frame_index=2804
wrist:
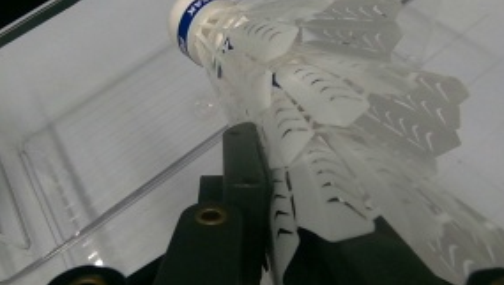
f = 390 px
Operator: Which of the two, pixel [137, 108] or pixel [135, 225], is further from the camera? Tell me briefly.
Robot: Pixel [137, 108] is further.
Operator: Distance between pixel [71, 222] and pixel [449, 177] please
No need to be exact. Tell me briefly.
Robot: Around 0.22 m, point to point.
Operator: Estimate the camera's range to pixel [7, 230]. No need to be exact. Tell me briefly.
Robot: 0.24 m from the camera.
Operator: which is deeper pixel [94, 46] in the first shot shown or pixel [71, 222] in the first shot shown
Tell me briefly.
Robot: Pixel [94, 46] in the first shot shown is deeper.
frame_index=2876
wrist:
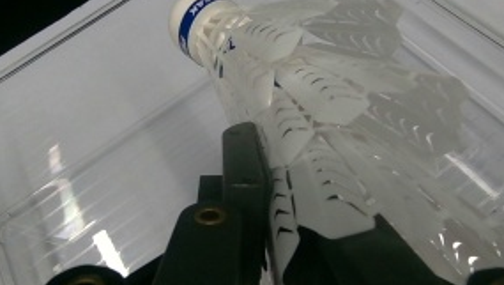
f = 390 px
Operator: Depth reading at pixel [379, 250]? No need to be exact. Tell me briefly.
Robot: Roughly 0.06 m from the viewpoint.
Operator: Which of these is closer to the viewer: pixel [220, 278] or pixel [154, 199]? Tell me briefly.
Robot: Pixel [220, 278] is the nearer one.
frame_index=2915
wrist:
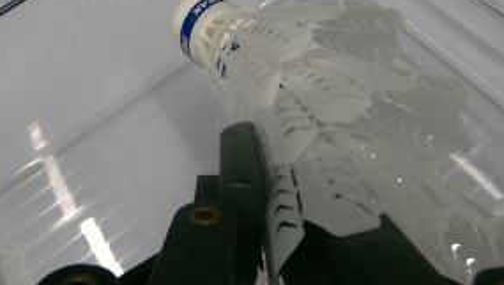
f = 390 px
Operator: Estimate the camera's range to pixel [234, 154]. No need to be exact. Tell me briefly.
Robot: 0.09 m.
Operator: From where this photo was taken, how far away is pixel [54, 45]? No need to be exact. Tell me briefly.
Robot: About 0.22 m from the camera.
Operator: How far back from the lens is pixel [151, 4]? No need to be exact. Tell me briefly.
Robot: The depth is 0.22 m.
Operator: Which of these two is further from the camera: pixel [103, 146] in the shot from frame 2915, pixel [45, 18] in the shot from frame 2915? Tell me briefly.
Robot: Pixel [45, 18] in the shot from frame 2915 is the more distant one.
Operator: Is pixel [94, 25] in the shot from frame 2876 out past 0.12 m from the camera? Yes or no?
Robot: yes
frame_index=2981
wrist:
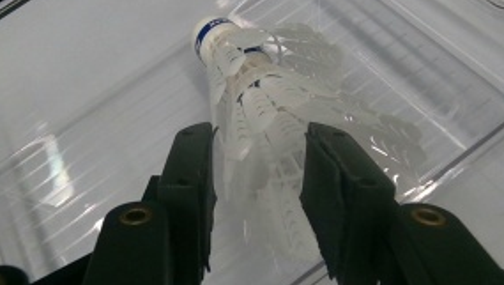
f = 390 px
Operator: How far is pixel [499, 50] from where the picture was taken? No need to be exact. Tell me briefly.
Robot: Its depth is about 0.20 m.
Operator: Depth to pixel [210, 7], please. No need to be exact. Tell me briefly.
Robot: The camera is 0.24 m from pixel [210, 7].
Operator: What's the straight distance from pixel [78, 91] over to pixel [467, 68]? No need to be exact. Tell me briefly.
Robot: Estimated: 0.21 m.
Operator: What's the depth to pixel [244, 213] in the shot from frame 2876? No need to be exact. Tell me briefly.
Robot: 0.08 m.
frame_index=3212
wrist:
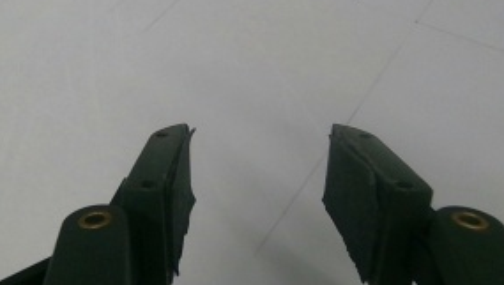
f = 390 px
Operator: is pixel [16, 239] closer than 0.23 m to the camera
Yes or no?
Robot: yes
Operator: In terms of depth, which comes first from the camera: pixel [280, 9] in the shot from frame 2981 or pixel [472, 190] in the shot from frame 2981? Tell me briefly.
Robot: Pixel [472, 190] in the shot from frame 2981, it seems.
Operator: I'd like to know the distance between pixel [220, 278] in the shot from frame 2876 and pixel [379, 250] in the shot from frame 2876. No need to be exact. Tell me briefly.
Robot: That's roughly 0.03 m.
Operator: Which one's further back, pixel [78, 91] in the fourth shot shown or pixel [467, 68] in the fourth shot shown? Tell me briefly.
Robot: My answer is pixel [78, 91] in the fourth shot shown.
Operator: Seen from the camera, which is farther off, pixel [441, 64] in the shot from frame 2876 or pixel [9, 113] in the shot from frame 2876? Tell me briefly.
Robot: It would be pixel [9, 113] in the shot from frame 2876.
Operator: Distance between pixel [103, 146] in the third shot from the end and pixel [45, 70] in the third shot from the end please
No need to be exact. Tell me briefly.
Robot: About 0.07 m, straight-line.
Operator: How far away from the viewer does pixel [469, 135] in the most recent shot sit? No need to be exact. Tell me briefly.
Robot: It's roughly 0.16 m from the lens.
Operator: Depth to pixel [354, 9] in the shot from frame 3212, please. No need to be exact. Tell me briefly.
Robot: Roughly 0.20 m from the viewpoint.
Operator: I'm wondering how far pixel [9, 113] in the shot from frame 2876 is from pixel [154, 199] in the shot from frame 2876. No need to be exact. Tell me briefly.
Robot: Roughly 0.13 m in a straight line.
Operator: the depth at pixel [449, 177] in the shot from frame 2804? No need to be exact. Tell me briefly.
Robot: About 0.21 m from the camera.
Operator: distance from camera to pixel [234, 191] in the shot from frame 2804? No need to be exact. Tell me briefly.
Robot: Somewhere near 0.08 m.
